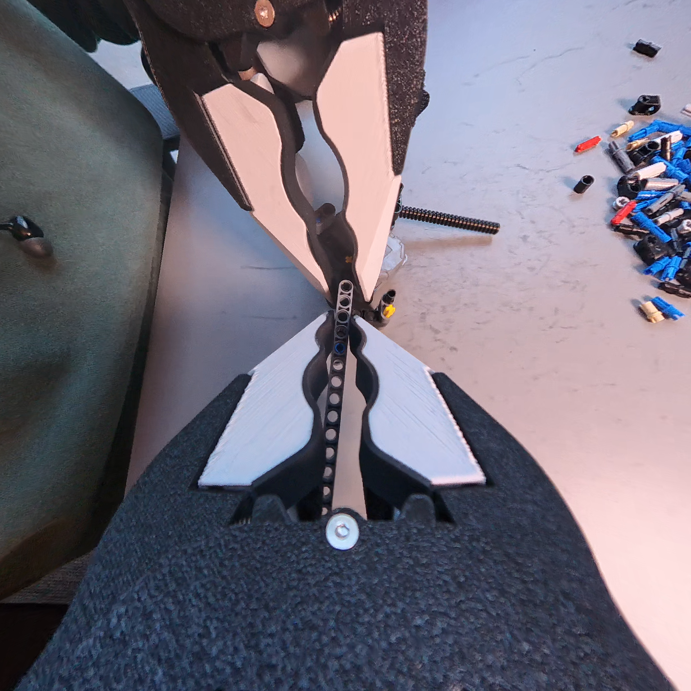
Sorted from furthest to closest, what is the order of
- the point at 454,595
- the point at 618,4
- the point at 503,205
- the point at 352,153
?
1. the point at 618,4
2. the point at 503,205
3. the point at 352,153
4. the point at 454,595

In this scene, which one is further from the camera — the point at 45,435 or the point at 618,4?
the point at 618,4

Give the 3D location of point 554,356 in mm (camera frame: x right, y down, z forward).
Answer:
(121, 7, 169)

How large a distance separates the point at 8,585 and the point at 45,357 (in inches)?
5.11

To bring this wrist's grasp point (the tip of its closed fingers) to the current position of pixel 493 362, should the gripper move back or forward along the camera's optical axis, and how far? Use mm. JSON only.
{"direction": "forward", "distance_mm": 20}

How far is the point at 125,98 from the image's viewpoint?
21.5cm

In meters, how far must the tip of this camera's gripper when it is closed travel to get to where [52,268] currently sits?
0.167

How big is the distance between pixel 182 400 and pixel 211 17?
0.182m

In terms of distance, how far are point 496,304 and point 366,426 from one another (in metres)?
0.144

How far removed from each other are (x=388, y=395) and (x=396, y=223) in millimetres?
154

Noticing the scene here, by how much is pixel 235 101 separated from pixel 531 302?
0.181 m

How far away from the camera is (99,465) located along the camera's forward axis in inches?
6.61

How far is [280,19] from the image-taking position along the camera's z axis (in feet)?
0.293

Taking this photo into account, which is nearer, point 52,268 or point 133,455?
point 52,268

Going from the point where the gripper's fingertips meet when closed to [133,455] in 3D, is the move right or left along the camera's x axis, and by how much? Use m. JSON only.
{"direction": "left", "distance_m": 0.134}

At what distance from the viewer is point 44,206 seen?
16.5 cm

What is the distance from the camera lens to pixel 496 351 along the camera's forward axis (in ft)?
0.569

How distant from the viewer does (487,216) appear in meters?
0.195

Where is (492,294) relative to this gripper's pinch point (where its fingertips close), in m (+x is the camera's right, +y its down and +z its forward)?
(0.092, -0.018, 0.030)

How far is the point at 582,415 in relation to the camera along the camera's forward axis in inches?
6.28

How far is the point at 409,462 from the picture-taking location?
6.8 cm

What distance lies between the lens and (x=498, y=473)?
6.6 centimetres

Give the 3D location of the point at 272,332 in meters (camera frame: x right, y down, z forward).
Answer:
(-0.049, -0.009, 0.194)

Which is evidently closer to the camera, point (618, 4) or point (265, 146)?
point (265, 146)

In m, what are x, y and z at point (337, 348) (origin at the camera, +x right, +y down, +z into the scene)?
(-0.004, 0.002, 0.140)

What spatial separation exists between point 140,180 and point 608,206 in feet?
1.032

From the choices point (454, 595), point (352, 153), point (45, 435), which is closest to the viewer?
point (454, 595)
